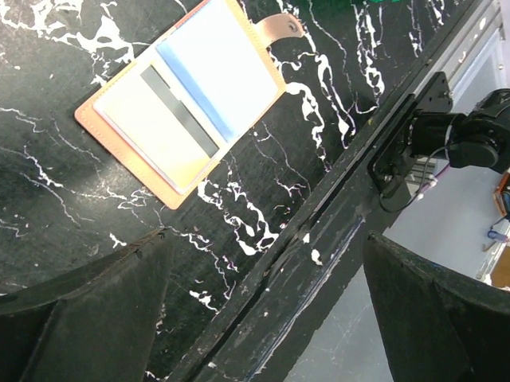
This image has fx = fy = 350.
### my fingertips and the card holder at pixel (169,115), less than 200 mm apart?
a) No
b) Yes
b)

